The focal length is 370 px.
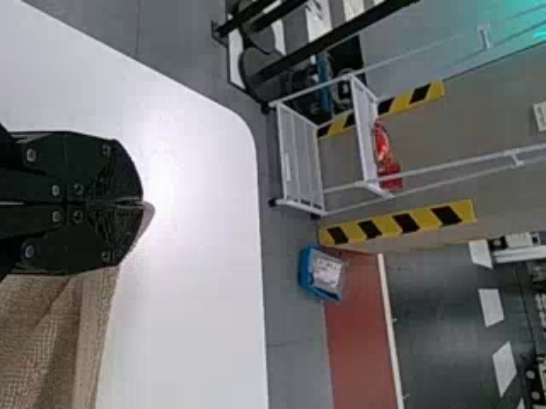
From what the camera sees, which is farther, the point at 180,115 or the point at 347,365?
the point at 347,365

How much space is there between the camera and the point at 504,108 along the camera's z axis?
1.625 metres

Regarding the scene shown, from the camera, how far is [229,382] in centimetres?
31.8

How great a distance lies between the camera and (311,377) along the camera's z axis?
176.8cm

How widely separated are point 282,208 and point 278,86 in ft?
2.328

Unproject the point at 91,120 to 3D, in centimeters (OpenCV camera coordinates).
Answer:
(-13.5, -6.3, 27.0)

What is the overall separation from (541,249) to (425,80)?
7236 millimetres

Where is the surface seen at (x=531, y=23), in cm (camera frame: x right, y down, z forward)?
(114.0, -80.3, 163.2)

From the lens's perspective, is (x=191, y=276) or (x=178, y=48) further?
(x=178, y=48)

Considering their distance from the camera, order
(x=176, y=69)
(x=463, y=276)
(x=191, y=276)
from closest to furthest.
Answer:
1. (x=191, y=276)
2. (x=176, y=69)
3. (x=463, y=276)

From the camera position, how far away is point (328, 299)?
190.7cm

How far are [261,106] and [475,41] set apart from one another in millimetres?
1070

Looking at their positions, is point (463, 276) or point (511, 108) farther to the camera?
point (463, 276)

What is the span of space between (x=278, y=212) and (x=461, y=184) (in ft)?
2.780

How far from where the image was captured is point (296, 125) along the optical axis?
6.647 feet

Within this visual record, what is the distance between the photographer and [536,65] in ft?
5.190

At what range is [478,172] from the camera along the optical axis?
4.989ft

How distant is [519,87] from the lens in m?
1.604

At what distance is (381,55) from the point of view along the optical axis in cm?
208.7

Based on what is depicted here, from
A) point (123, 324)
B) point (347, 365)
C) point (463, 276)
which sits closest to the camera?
point (123, 324)

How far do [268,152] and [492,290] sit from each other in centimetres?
630.2

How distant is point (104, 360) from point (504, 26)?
2105 mm

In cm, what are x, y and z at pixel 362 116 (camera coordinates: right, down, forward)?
(41.9, -41.3, 173.9)
